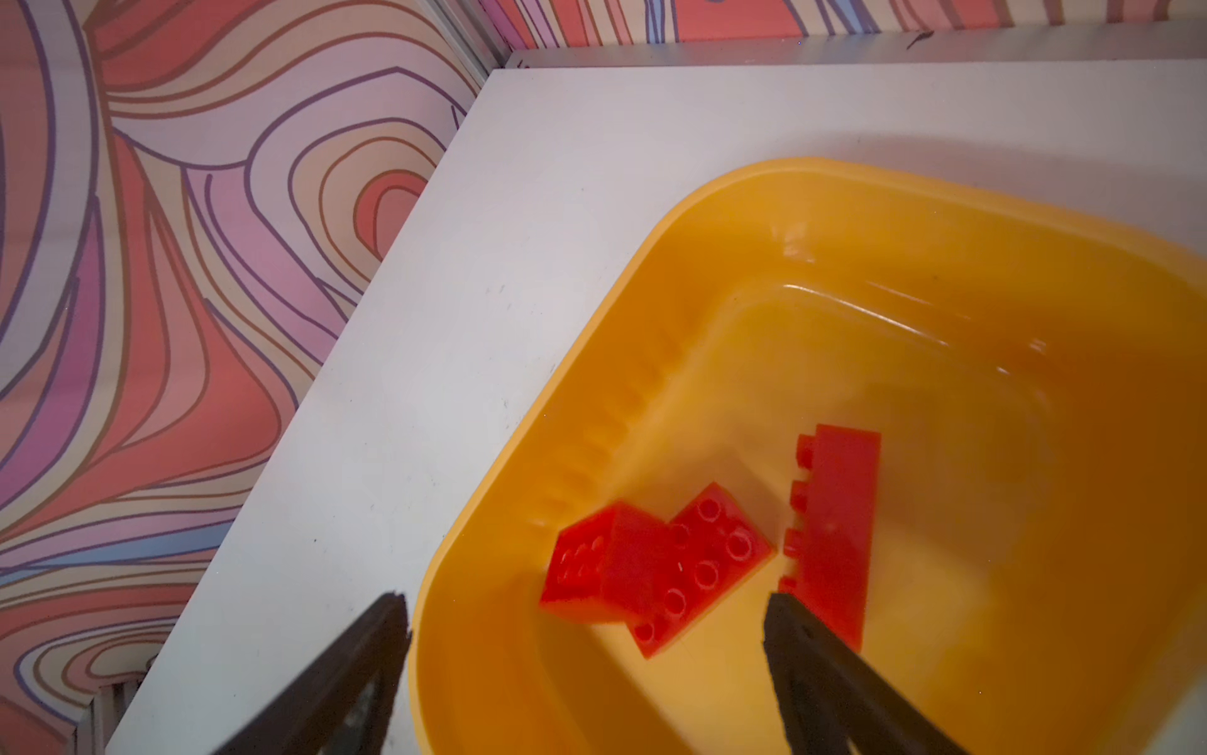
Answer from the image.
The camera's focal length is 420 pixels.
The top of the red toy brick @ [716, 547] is 2.8cm above the table.
